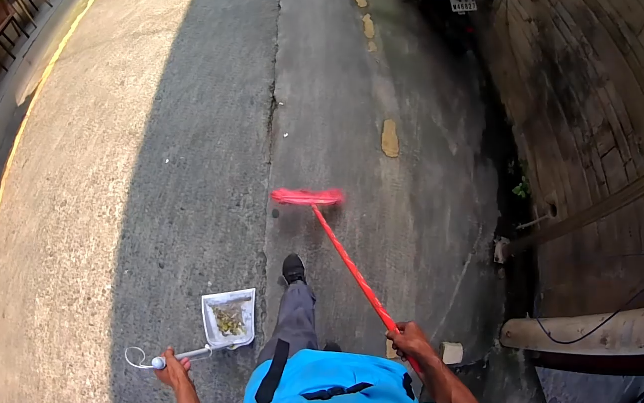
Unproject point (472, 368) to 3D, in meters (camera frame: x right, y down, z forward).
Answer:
(0.799, 0.852, 1.253)

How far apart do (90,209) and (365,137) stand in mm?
1689

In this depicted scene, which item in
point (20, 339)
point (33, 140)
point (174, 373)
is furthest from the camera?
point (33, 140)

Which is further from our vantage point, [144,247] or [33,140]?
[33,140]

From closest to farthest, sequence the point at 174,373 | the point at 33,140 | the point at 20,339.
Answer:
the point at 174,373 → the point at 20,339 → the point at 33,140

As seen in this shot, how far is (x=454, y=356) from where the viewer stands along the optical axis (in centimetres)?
123.7

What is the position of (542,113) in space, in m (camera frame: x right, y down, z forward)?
(1.144, -0.410, 1.206)

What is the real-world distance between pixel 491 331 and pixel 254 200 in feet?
4.711

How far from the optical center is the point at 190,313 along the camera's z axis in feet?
4.294

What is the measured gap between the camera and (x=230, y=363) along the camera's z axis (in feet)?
4.111

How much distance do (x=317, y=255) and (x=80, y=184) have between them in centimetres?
155.5

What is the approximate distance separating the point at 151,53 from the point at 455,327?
2.652 metres

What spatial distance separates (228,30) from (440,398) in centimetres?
233.9

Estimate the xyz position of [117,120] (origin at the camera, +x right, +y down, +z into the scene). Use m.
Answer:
(-1.352, -0.527, 1.649)

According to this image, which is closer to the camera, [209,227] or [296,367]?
[296,367]

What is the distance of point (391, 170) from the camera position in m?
1.579

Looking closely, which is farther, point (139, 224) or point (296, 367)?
point (139, 224)

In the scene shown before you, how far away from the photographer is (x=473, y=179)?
1574mm

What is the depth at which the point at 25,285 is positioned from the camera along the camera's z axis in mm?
1233

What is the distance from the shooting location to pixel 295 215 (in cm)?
149.6

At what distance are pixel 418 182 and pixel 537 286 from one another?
89.4 centimetres

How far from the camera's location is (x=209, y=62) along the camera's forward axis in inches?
70.28

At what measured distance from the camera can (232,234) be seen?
1.456 meters
